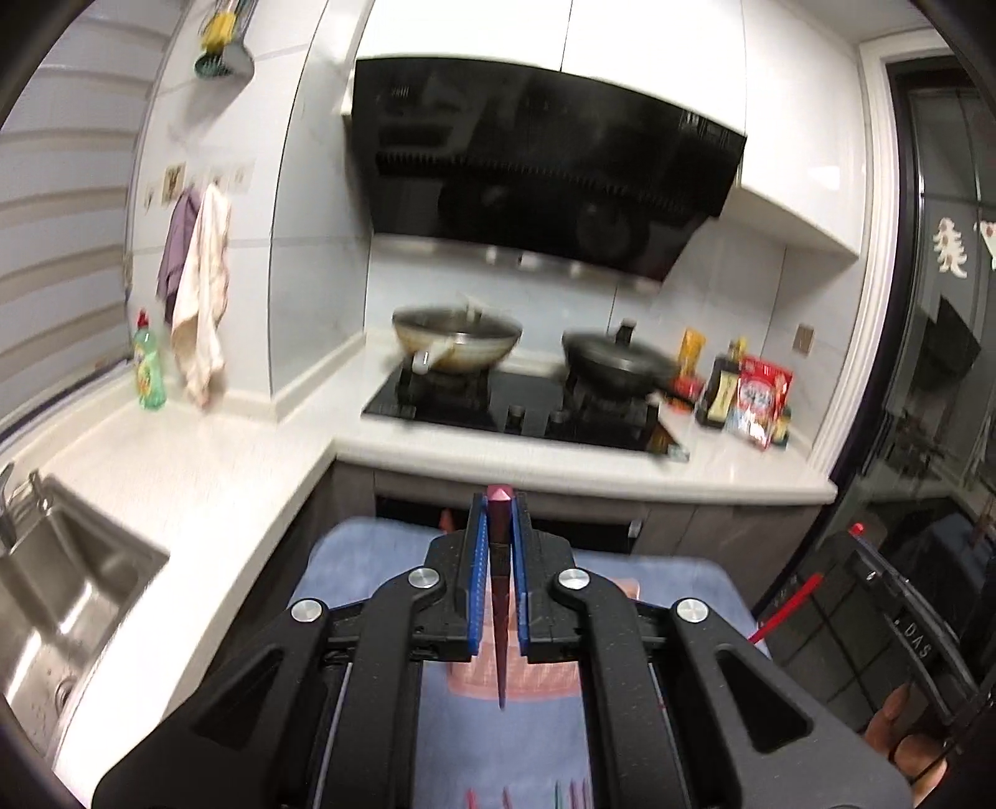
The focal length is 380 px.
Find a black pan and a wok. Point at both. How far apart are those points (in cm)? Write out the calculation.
Black pan: at (614, 361), depth ≈ 84.6 cm
Wok: at (458, 340), depth ≈ 81.4 cm
Gap across the image ≈ 35.2 cm
Depth gap = 84.6 − 81.4 = 3.2 cm
Distance = √(gap across the image² + depth gap²) = √(35.2² + 3.2²) = 35.3 cm
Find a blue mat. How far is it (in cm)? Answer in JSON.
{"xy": [374, 554], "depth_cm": 51.8}
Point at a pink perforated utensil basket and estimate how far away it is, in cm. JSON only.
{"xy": [542, 676], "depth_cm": 33.1}
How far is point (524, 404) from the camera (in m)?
0.982
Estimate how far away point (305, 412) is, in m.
0.756
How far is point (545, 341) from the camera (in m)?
1.229
